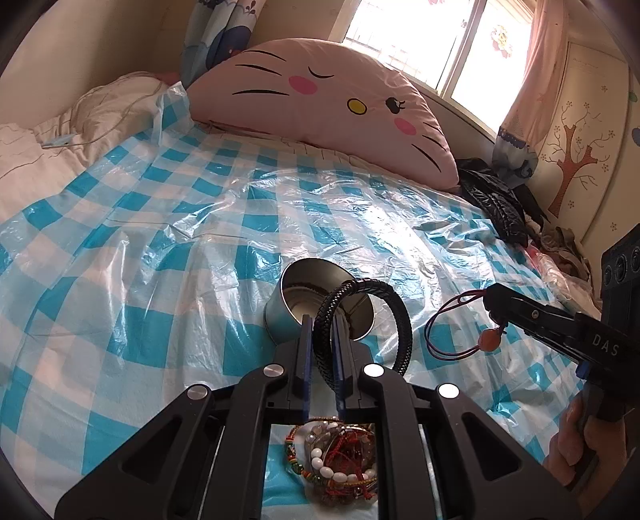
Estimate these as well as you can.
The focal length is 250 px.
Please report the distance between the lens and the glossy blue-and-white checked plastic sheet at (168, 288). Report lengths in mm.

approximately 215 mm

Give the 3D distance separating the large pink cat-face cushion at (320, 108) and the glossy blue-and-white checked plastic sheet at (168, 288). Report lengths in mm.

approximately 732 mm

Estimate depth: the black jacket at (496, 204). Report lengths in mm.

approximately 815 mm

How far is the large pink cat-face cushion at (320, 108) from me, looking through this camera, in mm?

approximately 699 mm

Compare pixel (287, 436) with pixel (466, 341): which one is closer to the camera?

pixel (287, 436)

Figure out whether pixel (407, 99) or pixel (178, 152) is nearer the camera.

pixel (178, 152)

the camera and pixel (323, 286) less than 100 mm apart?

no

Need depth of pixel (463, 132) from the camera. Report lengths in mm.

approximately 1027 mm

